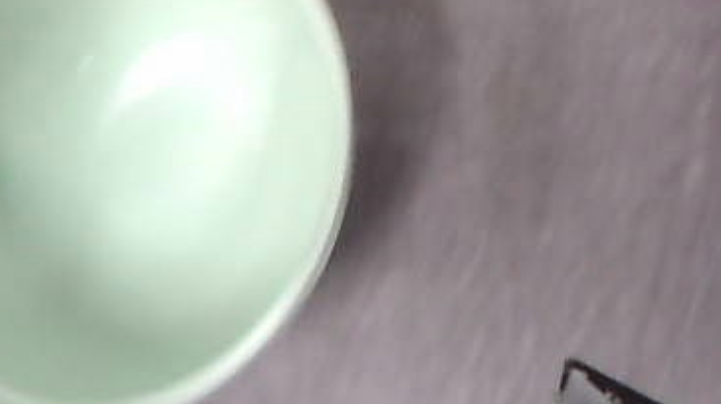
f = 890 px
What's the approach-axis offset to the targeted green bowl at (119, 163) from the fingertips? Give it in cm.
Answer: Approx. 15.7 cm
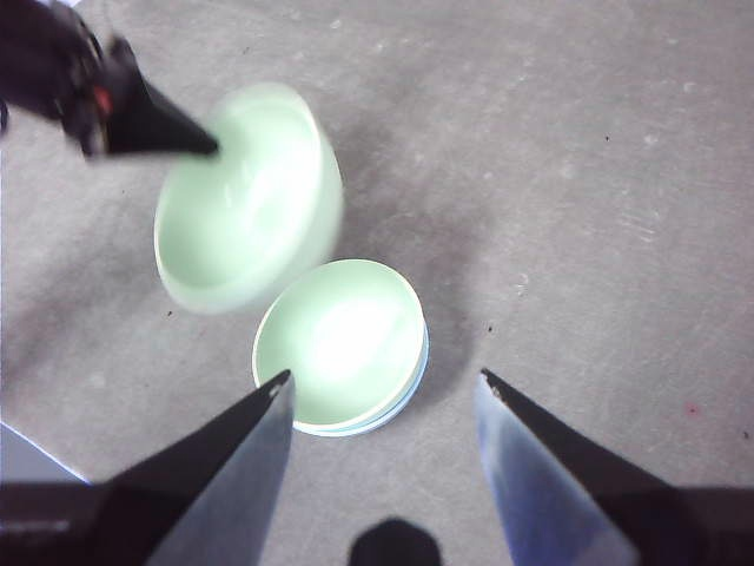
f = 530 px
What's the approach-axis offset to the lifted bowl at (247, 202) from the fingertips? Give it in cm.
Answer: Approx. 34.2 cm
